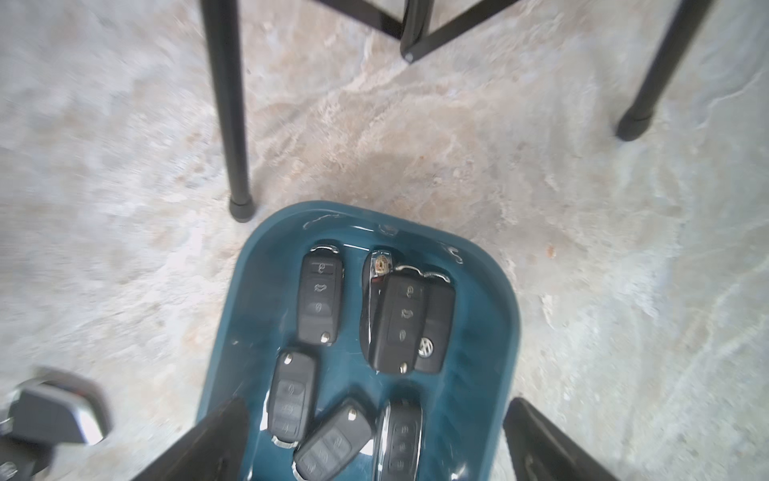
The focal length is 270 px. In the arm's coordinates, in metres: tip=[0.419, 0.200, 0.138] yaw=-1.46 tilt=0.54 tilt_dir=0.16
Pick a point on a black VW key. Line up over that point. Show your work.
Black VW key: at (399, 319)
Going straight down, the gripper lands at: (380, 341)
Gap right in the image ≈ 0.013 m
Gap up in the image ≈ 0.015 m
Image right, in the arm's axes = (cos(yaw), sin(yaw)) = (cos(-1.46), sin(-1.46)) = (0.111, -0.994)
Image up, in the arm's axes = (-sin(yaw), cos(yaw)) = (0.994, 0.111)
Move = gap right × image right + gap up × image up = 0.013 × (0.111, -0.994) + 0.015 × (0.994, 0.111) = (0.016, -0.011) m
Target = tip + move = (0.419, 0.200) + (0.016, -0.011) = (0.435, 0.189) m
Length of the move = √(0.016² + (-0.011)²) = 0.019 m
Lined up to begin with (within 0.02 m)? 0.019 < 0.02, so yes
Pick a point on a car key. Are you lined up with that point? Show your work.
Car key: at (294, 378)
Going straight down, the gripper lands at: (380, 341)
Gap right in the image ≈ -0.065 m
Gap up in the image ≈ -0.031 m
Image right, in the arm's axes = (cos(yaw), sin(yaw)) = (cos(-1.46), sin(-1.46)) = (0.111, -0.994)
Image up, in the arm's axes = (-sin(yaw), cos(yaw)) = (0.994, 0.111)
Move = gap right × image right + gap up × image up = -0.065 × (0.111, -0.994) + (-0.031) × (0.994, 0.111) = (-0.038, 0.061) m
Target = tip + move = (0.419, 0.200) + (-0.038, 0.061) = (0.381, 0.261) m
Length of the move = √((-0.038)² + 0.061²) = 0.072 m
Lined up (within 0.02 m)? 0.072 ≥ 0.02, so no
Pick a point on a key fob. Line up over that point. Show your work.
Key fob: at (343, 433)
Going straight down, the gripper lands at: (380, 341)
Gap right in the image ≈ -0.028 m
Gap up in the image ≈ -0.068 m
Image right, in the arm's axes = (cos(yaw), sin(yaw)) = (cos(-1.46), sin(-1.46)) = (0.111, -0.994)
Image up, in the arm's axes = (-sin(yaw), cos(yaw)) = (0.994, 0.111)
Move = gap right × image right + gap up × image up = -0.028 × (0.111, -0.994) + (-0.068) × (0.994, 0.111) = (-0.071, 0.020) m
Target = tip + move = (0.419, 0.200) + (-0.071, 0.020) = (0.348, 0.220) m
Length of the move = √((-0.071)² + 0.020²) = 0.074 m
Lined up to begin with (within 0.02 m)? 0.074 ≥ 0.02, so no
